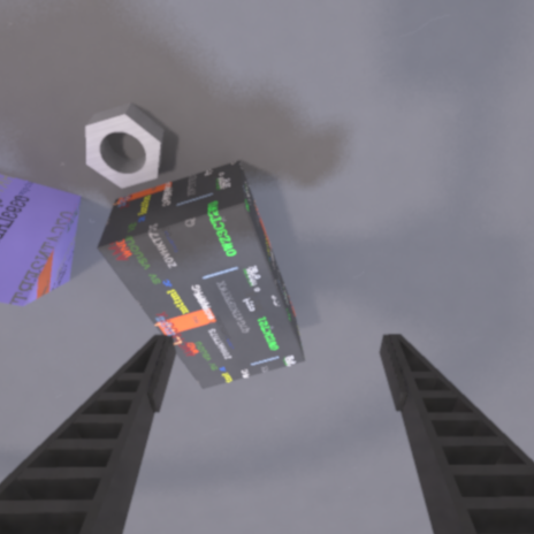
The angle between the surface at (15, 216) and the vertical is 0°.
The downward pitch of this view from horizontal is 50°.
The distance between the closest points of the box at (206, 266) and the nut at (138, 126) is 0.009 m.
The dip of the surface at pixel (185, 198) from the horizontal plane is 90°.
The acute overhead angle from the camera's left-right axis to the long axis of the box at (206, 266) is 74°.
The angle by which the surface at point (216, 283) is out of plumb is 90°.
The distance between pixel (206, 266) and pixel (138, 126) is 0.057 m.
